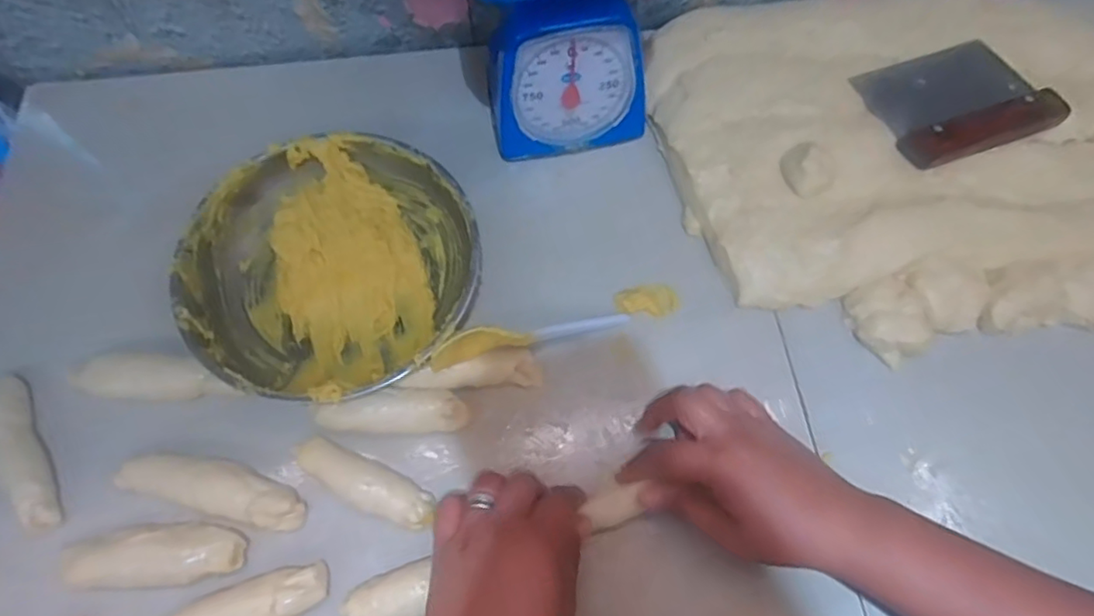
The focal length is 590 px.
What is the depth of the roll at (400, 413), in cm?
40.1
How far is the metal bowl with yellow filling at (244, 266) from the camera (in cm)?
43.7
